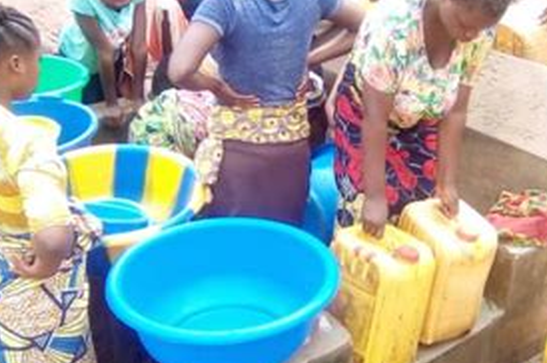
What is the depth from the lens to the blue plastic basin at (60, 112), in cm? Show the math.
Edge pixels: (32, 96), (89, 145)
Actual size across the line of sight ≈ 31.7 cm
Size in the image = √((89 - 32)² + (145 - 96)²) = 75 px
Focal length ≈ 820 px
Distance from the camera = focal length · actual size / size in the image = 820 · 31.7 / 75 = 346.6 cm
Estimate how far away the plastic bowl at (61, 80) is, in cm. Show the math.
Edge pixels: (38, 73), (87, 82)
Actual size across the line of sight ≈ 24.0 cm
Size in the image = √((87 - 38)² + (82 - 73)²) = 50 px
Distance from the camera = focal length · actual size / size in the image = 820 · 24.0 / 50 = 393.6 cm
